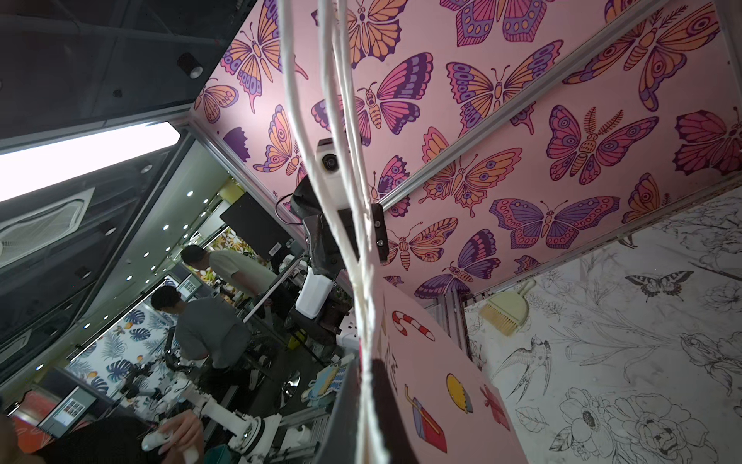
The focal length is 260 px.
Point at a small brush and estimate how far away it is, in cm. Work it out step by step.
Location: (503, 311)
Edges: (493, 326), (531, 279)
Size in pixels = sqrt((531 - 493)**2 + (326 - 279)**2) = 60 px
Real size ~ 15.6 cm
Depth = focal length * real size / size in pixels = 260 * 15.6 / 60 = 67.6 cm
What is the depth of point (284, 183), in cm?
80.6
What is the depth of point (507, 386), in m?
0.564
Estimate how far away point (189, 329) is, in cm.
231.1
